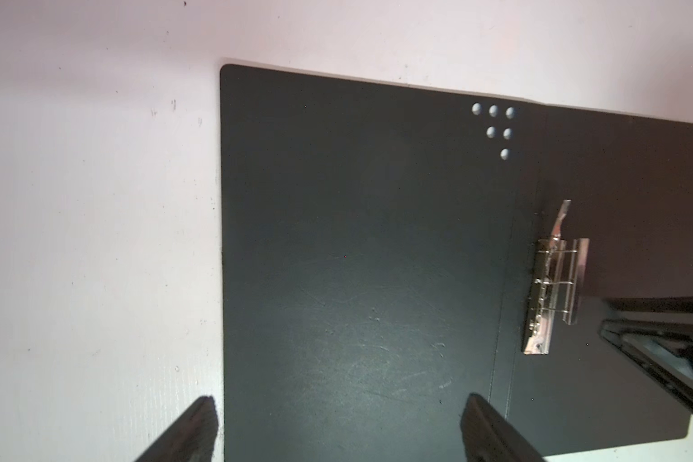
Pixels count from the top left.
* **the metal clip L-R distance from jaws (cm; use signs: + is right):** 19.8
